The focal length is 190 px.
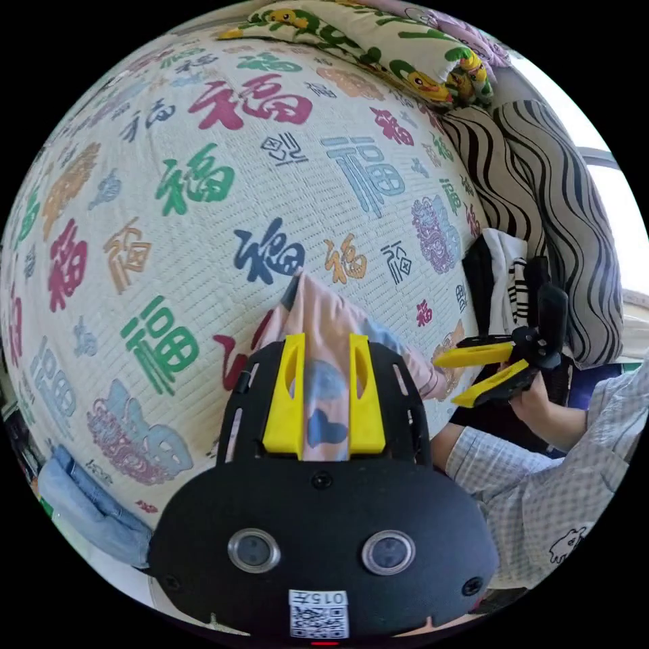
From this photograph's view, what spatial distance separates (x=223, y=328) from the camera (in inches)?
6.77

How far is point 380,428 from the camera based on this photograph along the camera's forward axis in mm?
66

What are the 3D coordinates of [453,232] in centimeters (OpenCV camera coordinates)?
(26.7, -20.7, 31.2)

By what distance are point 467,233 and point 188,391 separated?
23.37 inches

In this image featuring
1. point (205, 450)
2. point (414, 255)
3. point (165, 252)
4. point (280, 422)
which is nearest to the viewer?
point (280, 422)

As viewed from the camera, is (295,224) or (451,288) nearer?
(295,224)

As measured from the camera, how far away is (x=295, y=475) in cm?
4.6

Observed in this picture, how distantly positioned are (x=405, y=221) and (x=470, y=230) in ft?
0.873

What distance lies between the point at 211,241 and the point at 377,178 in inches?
9.56

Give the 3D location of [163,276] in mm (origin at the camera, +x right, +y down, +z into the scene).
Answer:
(-161, -54, 141)

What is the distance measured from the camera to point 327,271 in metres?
0.208

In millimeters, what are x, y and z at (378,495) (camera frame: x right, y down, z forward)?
(15, 47, 41)

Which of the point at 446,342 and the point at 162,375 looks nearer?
the point at 162,375

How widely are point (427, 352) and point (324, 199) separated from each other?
0.934 feet

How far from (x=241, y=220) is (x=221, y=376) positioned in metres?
0.161

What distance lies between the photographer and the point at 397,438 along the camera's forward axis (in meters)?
0.062

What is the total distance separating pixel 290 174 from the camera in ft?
0.566

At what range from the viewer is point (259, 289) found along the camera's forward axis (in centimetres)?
18.0

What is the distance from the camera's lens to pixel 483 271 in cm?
32.9

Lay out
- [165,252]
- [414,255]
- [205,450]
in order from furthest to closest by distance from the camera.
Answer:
[414,255] > [205,450] > [165,252]

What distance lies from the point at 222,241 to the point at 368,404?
0.189 m

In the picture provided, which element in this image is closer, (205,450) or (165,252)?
(165,252)

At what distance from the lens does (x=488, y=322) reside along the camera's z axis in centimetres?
36.4
